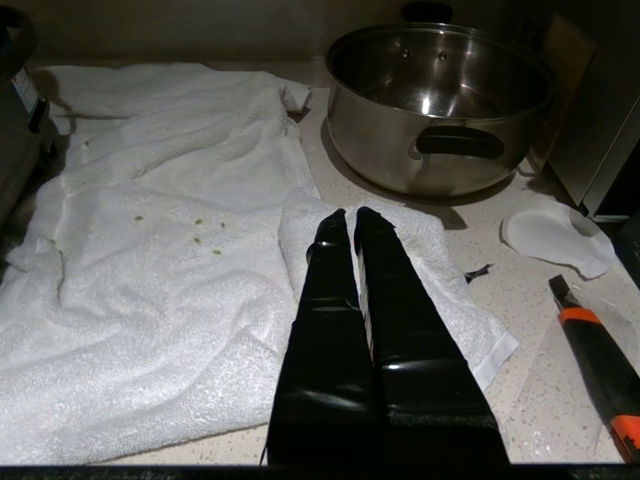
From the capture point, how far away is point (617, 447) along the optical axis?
289 mm

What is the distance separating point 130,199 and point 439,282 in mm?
325

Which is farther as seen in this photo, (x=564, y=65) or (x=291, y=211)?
(x=564, y=65)

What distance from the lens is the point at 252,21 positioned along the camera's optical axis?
62.4 cm

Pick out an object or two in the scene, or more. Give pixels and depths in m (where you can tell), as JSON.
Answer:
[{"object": "knife", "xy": [615, 373], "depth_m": 0.314}, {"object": "rumpled towel", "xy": [162, 219], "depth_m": 0.434}, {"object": "steel pan", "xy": [435, 106]}]

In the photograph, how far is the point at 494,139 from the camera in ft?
1.208

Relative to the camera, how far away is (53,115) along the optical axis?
0.569m

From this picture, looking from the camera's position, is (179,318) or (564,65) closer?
(179,318)

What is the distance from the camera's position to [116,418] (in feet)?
0.956

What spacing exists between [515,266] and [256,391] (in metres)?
0.264

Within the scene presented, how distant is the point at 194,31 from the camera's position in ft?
2.076

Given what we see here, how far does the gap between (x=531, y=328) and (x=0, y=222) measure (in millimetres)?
472

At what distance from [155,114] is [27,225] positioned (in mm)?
209

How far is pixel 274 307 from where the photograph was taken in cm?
35.7

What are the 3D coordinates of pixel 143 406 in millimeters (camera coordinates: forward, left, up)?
(298, 122, -115)

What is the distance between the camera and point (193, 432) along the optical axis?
0.287 meters

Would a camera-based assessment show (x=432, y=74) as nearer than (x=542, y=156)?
No

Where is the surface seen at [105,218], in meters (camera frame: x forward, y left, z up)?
(0.434, 0.214, 0.021)
